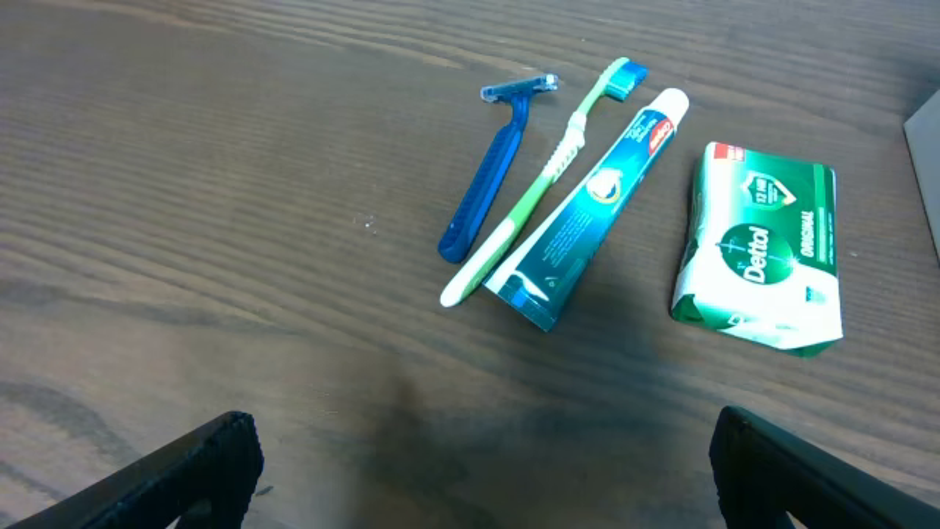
Find the gripper displacement, left-right and up-down in the camera view, that aligns it with the blue razor near [514, 93]. Use centimeters. Right: 2.4 cm, up: 4.1 cm
Along the approach direction, how far is the toothpaste tube near [533, 279] past the fingertips (centimeters)? ~10.5 cm
Is the green-and-white toothbrush near [624, 74] less than 40 cm from where the fingers end? Yes or no? Yes
Lateral shift needed to align the end effector with the toothpaste tube near [533, 279] (centimeters)? Right: 2.6 cm
